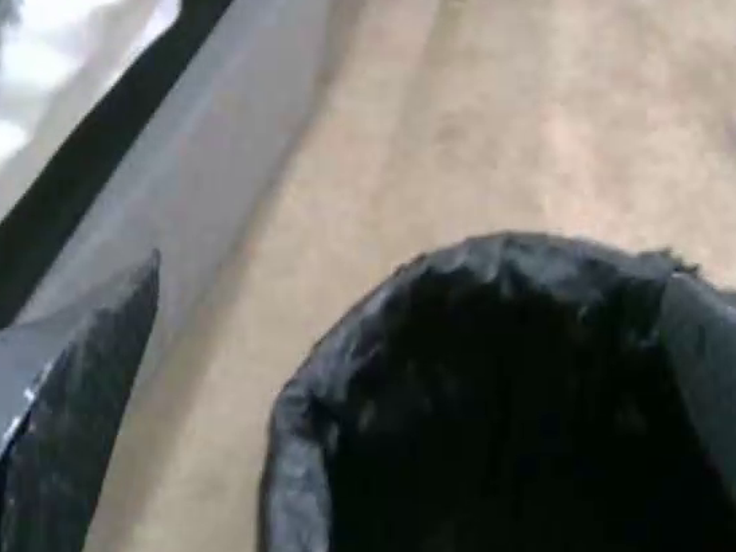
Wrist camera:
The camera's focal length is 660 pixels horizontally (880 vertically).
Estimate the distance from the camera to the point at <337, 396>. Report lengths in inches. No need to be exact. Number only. 12
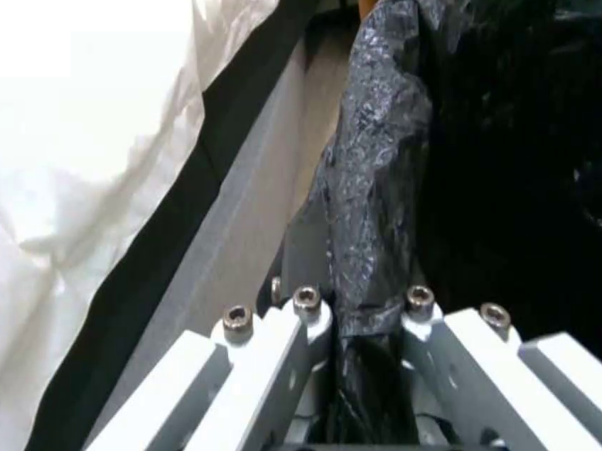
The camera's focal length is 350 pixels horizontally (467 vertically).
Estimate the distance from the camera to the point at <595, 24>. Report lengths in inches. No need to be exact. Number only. 6
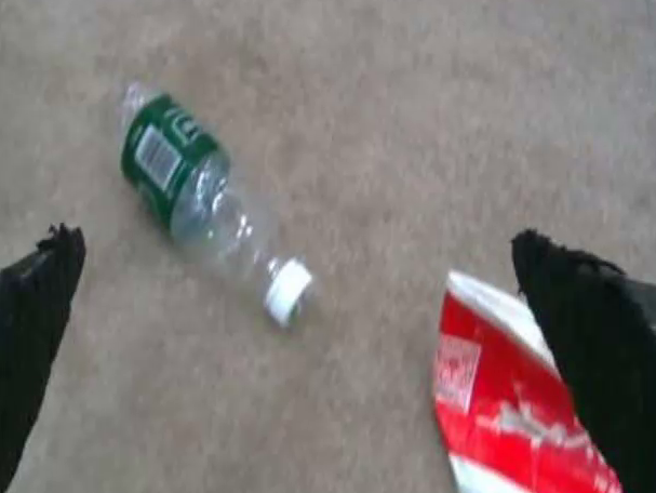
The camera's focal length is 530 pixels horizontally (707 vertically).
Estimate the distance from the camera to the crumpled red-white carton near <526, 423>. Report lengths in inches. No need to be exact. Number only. 12
